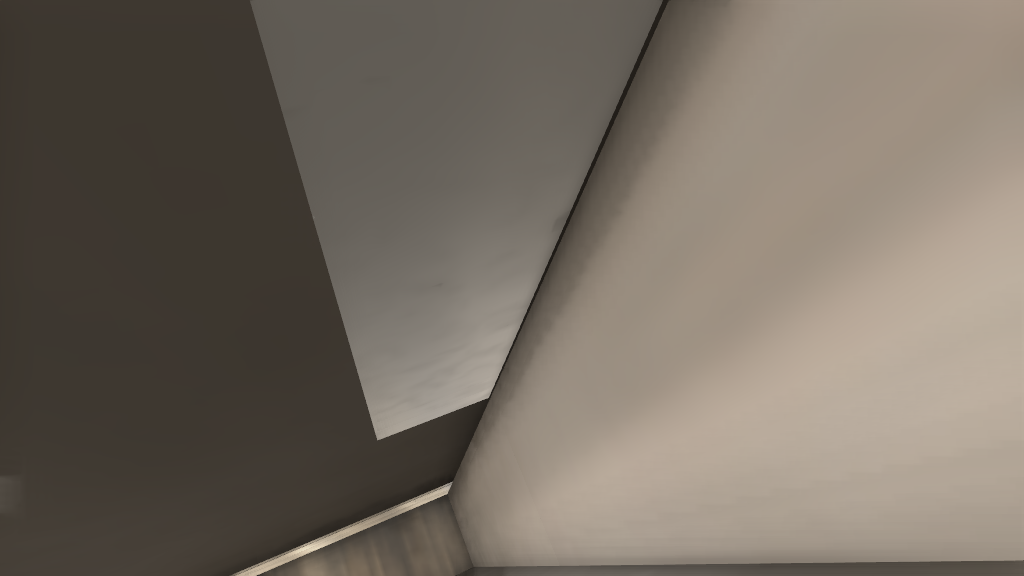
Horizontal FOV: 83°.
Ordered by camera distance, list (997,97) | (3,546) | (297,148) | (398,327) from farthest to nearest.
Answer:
(3,546), (398,327), (297,148), (997,97)

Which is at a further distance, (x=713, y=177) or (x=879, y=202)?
(x=713, y=177)

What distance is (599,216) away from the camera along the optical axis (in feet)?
0.706

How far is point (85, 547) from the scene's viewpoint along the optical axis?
1.266 feet

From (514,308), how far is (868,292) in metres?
0.205

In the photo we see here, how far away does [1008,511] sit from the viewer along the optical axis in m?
0.105

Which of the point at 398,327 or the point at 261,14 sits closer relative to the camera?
the point at 261,14

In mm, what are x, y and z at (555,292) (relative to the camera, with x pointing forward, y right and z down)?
(279, 21, 2)

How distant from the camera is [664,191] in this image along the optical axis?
6.81 inches

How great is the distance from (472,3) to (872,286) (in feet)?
0.333

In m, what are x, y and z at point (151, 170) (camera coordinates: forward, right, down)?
(0.128, -0.080, -0.026)

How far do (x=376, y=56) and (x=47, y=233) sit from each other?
0.085 metres

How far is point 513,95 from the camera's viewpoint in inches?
6.10

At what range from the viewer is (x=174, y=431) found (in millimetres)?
268

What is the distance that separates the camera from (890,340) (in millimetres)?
117

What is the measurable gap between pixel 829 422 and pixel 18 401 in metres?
0.244

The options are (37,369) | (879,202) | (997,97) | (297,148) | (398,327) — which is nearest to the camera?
(997,97)

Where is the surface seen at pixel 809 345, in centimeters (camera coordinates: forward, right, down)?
(13.8, 7.1, 1.4)

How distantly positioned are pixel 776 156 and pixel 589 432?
0.640 feet

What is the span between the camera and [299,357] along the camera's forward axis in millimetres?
251

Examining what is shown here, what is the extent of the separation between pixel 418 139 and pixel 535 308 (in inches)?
6.73

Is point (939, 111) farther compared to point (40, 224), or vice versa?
point (40, 224)

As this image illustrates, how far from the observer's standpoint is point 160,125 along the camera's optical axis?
118 mm
